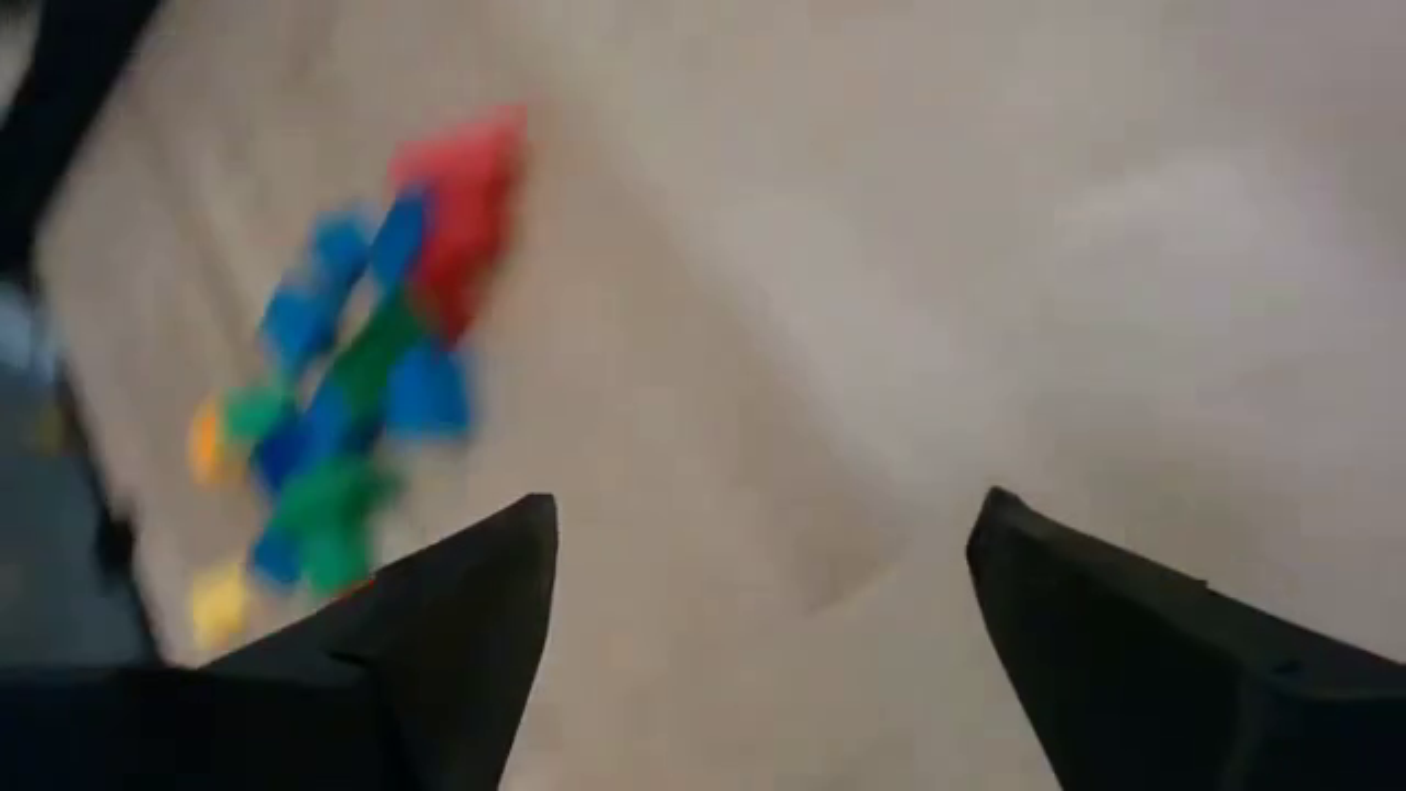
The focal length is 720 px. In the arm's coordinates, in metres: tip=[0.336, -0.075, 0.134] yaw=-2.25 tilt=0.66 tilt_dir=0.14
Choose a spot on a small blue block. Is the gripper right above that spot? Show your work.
Small blue block: at (398, 242)
Where the gripper would land: (951, 484)
Gap right in the image ≈ -0.244 m
Gap up in the image ≈ 0.109 m
Image right, in the arm's axes = (cos(yaw), sin(yaw)) = (cos(-2.25), sin(-2.25)) = (-0.628, -0.778)
Image up, in the arm's axes = (-sin(yaw), cos(yaw)) = (0.778, -0.628)
Move = gap right · image right + gap up · image up = -0.244 · (-0.628, -0.778) + 0.109 · (0.778, -0.628) = (0.238, 0.121) m
Target = tip + move = (0.336, -0.075) + (0.238, 0.121) = (0.574, 0.046) m
Distance to move = √(0.238² + 0.121²) = 0.267 m
Lined up (within 0.02 m)? 0.267 ≥ 0.02, so no
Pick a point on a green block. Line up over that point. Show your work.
Green block: at (392, 330)
Where the gripper would land: (951, 484)
Gap right in the image ≈ -0.239 m
Gap up in the image ≈ 0.067 m
Image right, in the arm's axes = (cos(yaw), sin(yaw)) = (cos(-2.25), sin(-2.25)) = (-0.628, -0.778)
Image up, in the arm's axes = (-sin(yaw), cos(yaw)) = (0.778, -0.628)
Move = gap right · image right + gap up · image up = -0.239 · (-0.628, -0.778) + 0.067 · (0.778, -0.628) = (0.202, 0.144) m
Target = tip + move = (0.336, -0.075) + (0.202, 0.144) = (0.538, 0.069) m
Distance to move = √(0.202² + 0.144²) = 0.248 m
Lined up already (within 0.02 m)? 0.248 ≥ 0.02, so no
